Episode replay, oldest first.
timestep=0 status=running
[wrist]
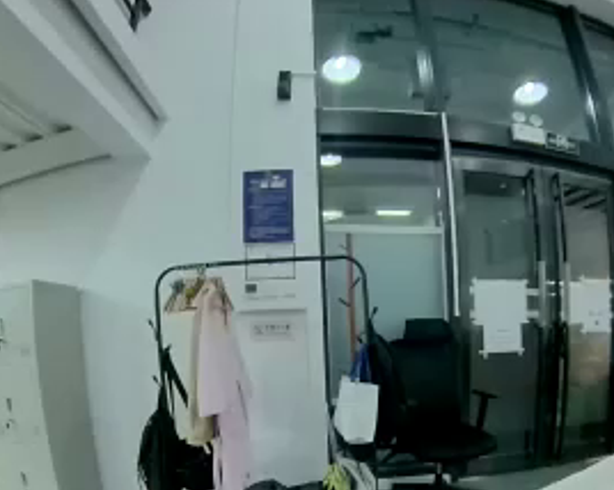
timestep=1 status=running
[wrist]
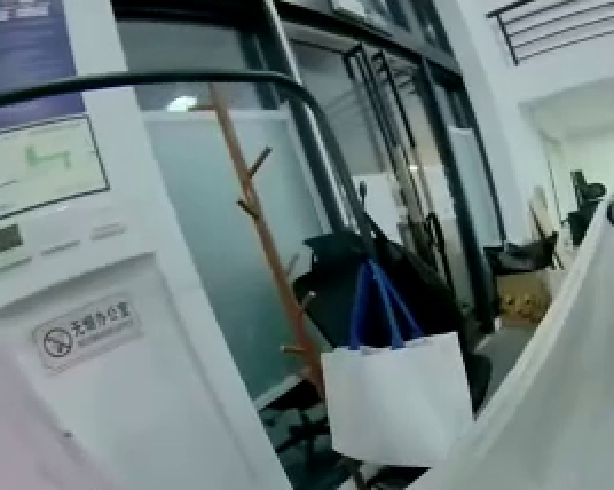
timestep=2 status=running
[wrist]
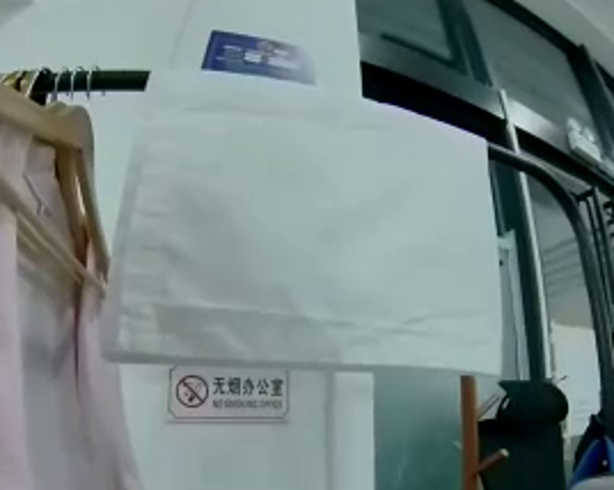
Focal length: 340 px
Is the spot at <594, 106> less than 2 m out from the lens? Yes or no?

no

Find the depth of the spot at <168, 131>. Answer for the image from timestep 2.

0.36 m from the camera.

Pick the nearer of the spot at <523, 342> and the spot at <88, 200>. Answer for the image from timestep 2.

The spot at <88, 200> is closer.

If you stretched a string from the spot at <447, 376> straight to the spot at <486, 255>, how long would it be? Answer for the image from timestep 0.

Approximately 0.99 m.

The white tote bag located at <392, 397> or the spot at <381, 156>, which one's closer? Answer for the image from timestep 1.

It's the white tote bag located at <392, 397>.

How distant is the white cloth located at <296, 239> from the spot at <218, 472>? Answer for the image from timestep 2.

About 0.50 m.

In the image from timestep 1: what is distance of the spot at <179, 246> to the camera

I'd say 0.92 m.

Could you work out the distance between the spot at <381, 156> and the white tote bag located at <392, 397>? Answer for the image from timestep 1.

~1.91 m

